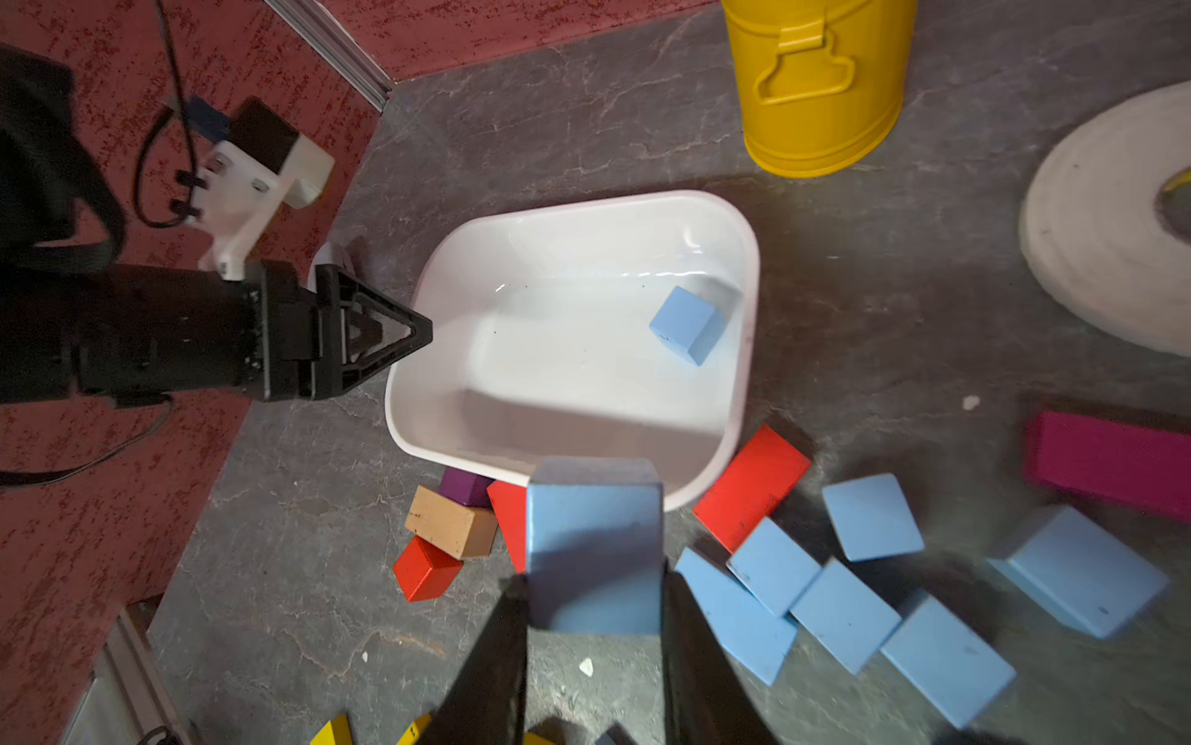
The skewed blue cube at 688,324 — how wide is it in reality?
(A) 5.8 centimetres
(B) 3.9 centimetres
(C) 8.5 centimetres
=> (B) 3.9 centimetres
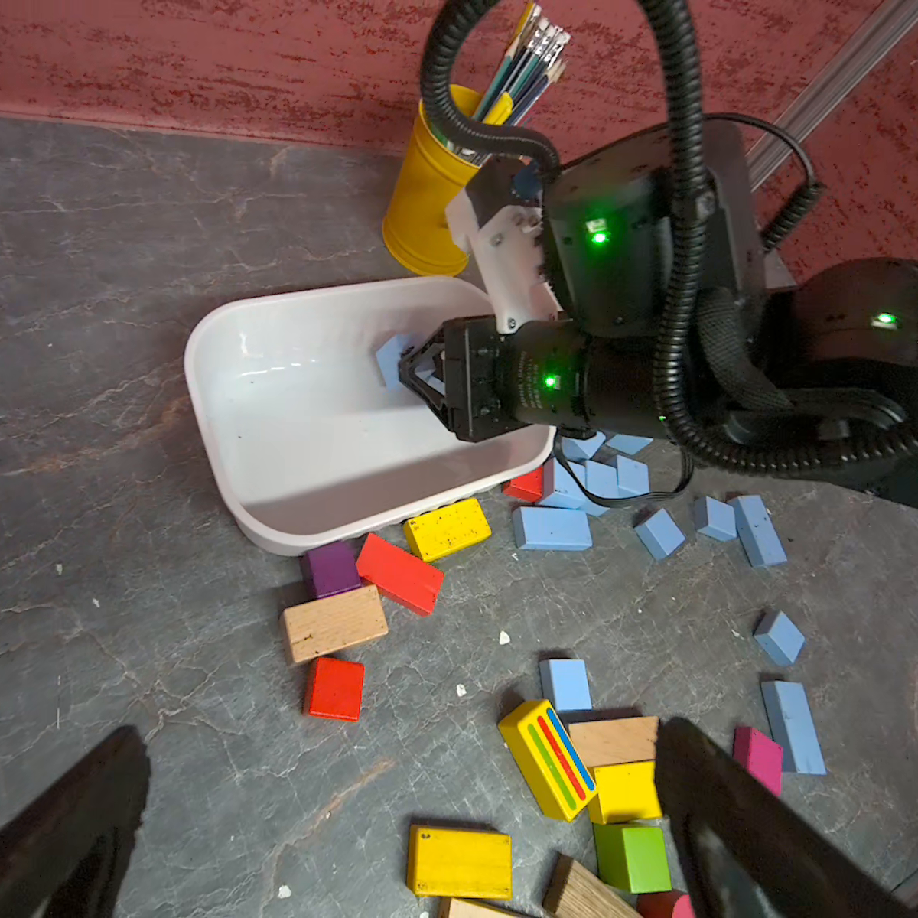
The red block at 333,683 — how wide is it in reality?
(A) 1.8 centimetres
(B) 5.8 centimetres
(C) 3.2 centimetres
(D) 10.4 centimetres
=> (C) 3.2 centimetres
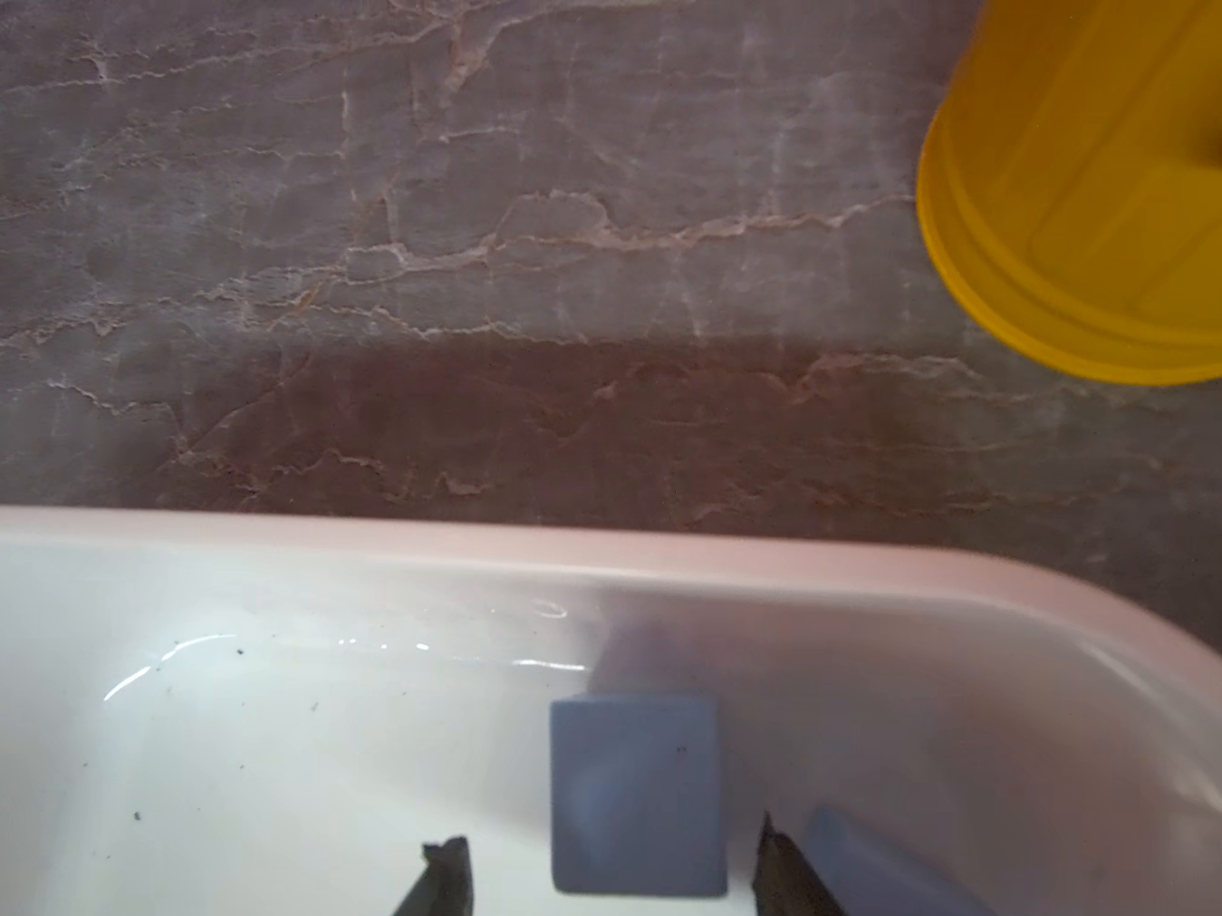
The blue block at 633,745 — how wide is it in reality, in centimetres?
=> 2.9 centimetres
